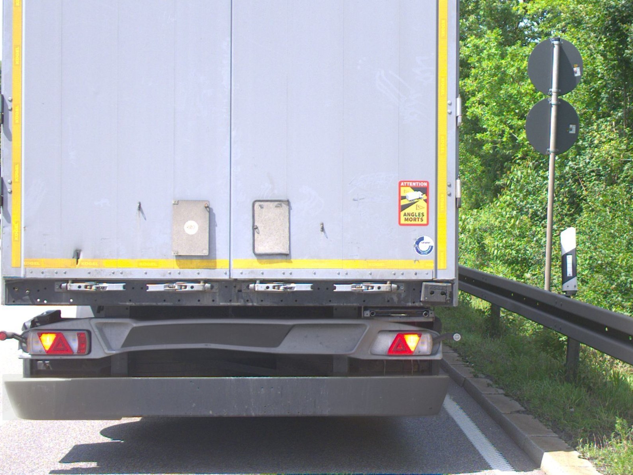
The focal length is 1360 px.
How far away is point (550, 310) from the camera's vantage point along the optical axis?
12157 millimetres

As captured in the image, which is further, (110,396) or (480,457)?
(480,457)

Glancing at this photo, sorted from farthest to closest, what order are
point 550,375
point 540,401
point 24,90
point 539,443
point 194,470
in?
point 550,375 > point 540,401 > point 539,443 > point 194,470 > point 24,90

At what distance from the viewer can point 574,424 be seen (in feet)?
29.6

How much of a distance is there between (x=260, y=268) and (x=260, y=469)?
130 cm

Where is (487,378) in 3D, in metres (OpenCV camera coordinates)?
(1.46, 1.20, 11.56)

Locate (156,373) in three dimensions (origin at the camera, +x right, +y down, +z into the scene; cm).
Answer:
(-100, 84, 846)

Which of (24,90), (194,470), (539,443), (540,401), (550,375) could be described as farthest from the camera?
(550,375)

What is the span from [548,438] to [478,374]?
10.4 feet

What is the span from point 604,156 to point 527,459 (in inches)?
517

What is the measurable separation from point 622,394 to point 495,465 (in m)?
2.62

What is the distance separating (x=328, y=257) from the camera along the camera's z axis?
7.76 m

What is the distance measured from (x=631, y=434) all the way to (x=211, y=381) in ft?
8.76

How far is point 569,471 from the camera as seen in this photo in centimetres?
755

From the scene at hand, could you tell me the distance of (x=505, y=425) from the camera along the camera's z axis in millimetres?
9674

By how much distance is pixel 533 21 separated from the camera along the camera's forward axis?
1193 inches

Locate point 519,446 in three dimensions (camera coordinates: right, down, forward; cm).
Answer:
(133, 136, 883)

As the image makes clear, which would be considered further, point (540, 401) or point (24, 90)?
point (540, 401)

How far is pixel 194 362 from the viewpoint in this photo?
795 cm

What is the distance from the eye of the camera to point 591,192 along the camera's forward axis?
2144 centimetres

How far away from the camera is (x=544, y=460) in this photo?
26.3ft

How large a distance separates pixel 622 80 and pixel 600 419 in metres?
12.3

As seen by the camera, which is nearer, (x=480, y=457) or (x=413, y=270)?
(x=413, y=270)
